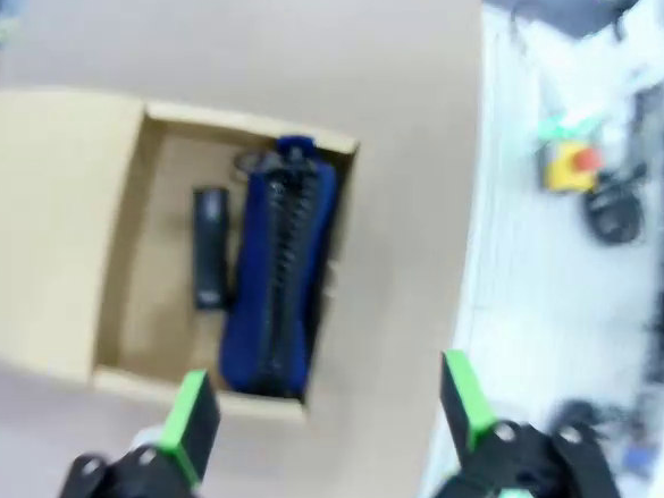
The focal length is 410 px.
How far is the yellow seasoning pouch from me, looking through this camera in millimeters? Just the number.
Not in the image
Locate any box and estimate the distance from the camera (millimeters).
<42, 221>, 274 millimeters
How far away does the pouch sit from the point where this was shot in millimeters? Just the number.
294
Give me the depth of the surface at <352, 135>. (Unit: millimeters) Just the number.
424
